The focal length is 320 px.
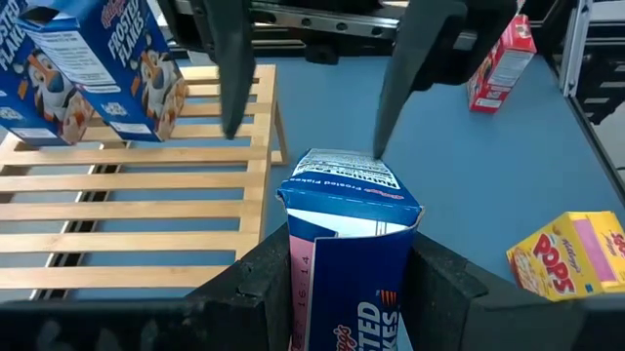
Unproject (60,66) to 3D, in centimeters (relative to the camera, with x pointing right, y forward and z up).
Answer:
(-17.2, 21.1, 7.6)

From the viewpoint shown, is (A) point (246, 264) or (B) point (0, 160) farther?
(B) point (0, 160)

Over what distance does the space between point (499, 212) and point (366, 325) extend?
0.416m

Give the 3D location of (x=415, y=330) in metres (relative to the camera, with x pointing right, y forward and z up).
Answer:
(0.026, 0.082, -0.039)

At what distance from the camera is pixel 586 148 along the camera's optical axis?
473mm

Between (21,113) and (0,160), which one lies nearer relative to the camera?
(21,113)

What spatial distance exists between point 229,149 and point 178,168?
6.4cm

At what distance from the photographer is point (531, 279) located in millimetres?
344

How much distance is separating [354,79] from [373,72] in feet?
0.126

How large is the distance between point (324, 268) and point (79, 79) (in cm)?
23.6

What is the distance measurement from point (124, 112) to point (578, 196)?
552mm

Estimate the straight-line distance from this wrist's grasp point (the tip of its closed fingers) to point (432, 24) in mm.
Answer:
104

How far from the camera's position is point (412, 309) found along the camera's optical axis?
0.083 meters

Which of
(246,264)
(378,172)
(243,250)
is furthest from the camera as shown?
(243,250)

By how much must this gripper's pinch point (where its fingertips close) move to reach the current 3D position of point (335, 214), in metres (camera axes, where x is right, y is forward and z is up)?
(-0.005, -0.033, 0.010)

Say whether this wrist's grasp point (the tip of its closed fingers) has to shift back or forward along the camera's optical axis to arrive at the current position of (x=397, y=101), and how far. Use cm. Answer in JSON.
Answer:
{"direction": "forward", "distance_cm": 3.0}

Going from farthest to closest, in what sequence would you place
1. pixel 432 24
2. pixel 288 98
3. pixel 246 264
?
pixel 288 98 > pixel 432 24 > pixel 246 264

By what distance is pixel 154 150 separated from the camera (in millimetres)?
281

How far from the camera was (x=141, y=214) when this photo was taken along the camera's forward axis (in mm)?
250

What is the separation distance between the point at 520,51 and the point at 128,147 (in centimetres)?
48.4

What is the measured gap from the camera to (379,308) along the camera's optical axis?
80 mm

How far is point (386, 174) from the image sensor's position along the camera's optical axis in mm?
100

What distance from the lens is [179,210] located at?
9.86 inches

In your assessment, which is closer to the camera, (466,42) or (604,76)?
(466,42)

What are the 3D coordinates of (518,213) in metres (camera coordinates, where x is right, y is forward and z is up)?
(0.273, 0.422, -0.046)

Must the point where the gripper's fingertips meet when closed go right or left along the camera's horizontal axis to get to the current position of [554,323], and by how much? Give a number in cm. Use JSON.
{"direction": "right", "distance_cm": 2.0}

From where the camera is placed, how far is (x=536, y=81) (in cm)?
54.9
